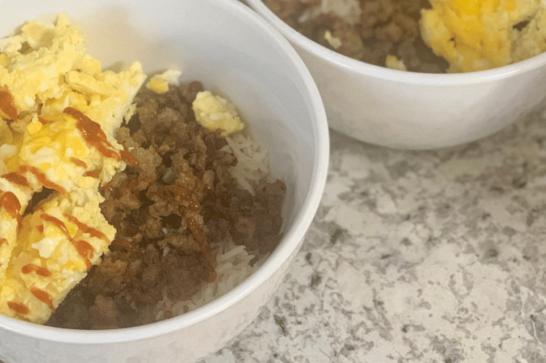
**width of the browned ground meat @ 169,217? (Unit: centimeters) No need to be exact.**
About 6 cm

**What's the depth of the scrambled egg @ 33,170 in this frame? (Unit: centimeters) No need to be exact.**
About 35 cm

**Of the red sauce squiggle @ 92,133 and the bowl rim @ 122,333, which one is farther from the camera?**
The red sauce squiggle

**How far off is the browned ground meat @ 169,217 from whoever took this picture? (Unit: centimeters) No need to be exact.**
About 36 cm

